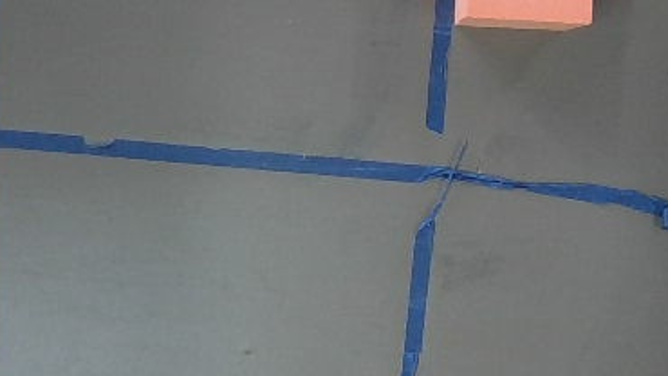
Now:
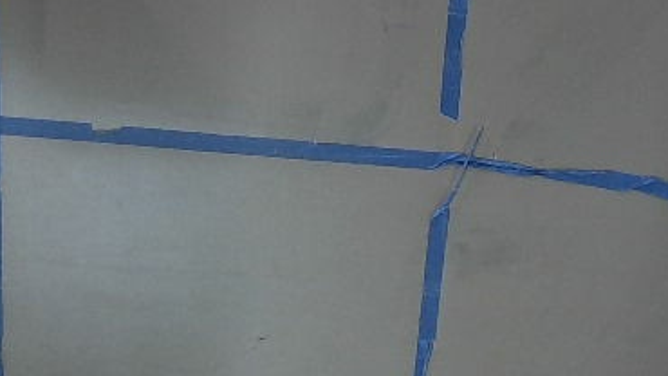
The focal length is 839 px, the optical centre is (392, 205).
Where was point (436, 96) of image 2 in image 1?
[421, 111]
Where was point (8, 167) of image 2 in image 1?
[0, 179]
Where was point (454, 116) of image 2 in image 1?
[439, 130]
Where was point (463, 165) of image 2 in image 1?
[448, 178]
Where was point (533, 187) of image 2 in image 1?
[516, 200]
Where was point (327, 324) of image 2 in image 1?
[314, 337]
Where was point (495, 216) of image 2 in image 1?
[480, 228]
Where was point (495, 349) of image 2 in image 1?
[480, 362]
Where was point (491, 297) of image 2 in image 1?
[476, 309]
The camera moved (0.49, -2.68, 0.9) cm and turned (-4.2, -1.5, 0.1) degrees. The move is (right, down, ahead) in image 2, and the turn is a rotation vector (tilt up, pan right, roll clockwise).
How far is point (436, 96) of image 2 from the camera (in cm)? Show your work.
Same point in image 1: (421, 111)
Lens distortion: small
Corrected for the turn = (421, 111) rotated by (4.2, 1.5, -0.1) degrees = (443, 48)
Disparity in y = 48 - 96 = -48 px
Pixels from centre = 48 - 205 = -157 px
Depth = (focal length · move down - pixels from centre · move ahead) / disparity = (839 · (-2.68) - (-157) · 0.9) / (-48) = (-2248.52 - (-141.3)) / (-48) = -2107.22 / (-48) = 43.9 cm
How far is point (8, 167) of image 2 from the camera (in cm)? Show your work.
Same point in image 1: (0, 179)
Lens distortion: small
Corrected for the turn = (0, 179) rotated by (4.2, 1.5, -0.1) degrees = (25, 119)
Disparity in y = 119 - 167 = -48 px
Pixels from centre = 119 - 205 = -86 px
Depth = (focal length · move down - pixels from centre · move ahead) / disparity = (839 · (-2.68) - (-86) · 0.9) / (-48) = (-2248.52 - (-77.4)) / (-48) = -2171.12 / (-48) = 45.2 cm
